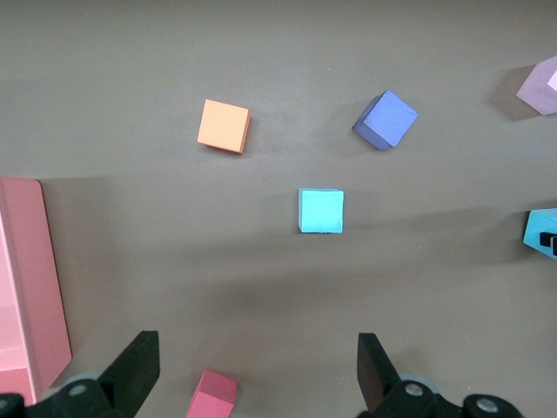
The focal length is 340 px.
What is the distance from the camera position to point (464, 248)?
1.863ft

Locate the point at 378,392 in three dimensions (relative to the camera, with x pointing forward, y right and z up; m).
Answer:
(0.118, 0.034, -0.063)

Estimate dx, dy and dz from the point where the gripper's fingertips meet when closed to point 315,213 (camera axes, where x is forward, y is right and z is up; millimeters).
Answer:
(321, 59, 61)

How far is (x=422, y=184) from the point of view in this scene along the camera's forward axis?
21.71 inches

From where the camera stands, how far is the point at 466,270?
57.2 cm

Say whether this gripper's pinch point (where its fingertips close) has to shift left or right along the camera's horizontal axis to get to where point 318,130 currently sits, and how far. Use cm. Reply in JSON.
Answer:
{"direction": "right", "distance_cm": 6.8}

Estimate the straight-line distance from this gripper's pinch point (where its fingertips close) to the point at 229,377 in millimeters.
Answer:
467

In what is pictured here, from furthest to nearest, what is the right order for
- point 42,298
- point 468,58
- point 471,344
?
1. point 471,344
2. point 468,58
3. point 42,298

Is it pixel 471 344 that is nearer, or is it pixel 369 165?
pixel 369 165

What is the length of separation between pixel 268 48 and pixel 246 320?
0.436 metres

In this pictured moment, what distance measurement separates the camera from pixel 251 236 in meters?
0.545

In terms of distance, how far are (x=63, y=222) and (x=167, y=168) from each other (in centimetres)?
18.5

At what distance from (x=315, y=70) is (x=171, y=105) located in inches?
8.98

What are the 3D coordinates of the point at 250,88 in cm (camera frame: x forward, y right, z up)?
(51.9, -4.8, 19.2)

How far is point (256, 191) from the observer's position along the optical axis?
0.537m

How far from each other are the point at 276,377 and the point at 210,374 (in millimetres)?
112

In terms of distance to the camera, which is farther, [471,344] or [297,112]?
[471,344]

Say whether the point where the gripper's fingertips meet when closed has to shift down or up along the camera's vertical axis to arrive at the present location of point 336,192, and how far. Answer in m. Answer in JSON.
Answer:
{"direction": "up", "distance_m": 0.092}

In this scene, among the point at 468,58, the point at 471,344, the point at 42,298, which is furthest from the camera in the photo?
the point at 471,344

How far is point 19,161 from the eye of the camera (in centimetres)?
51.1

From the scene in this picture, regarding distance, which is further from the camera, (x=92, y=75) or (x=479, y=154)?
(x=479, y=154)

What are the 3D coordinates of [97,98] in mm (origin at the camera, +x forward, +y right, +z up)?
(508, -278, 173)

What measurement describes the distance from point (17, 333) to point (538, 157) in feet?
2.943

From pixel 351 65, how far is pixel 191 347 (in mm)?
523

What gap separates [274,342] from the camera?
568mm

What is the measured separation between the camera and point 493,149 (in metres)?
0.552

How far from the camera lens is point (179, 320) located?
1.818 feet
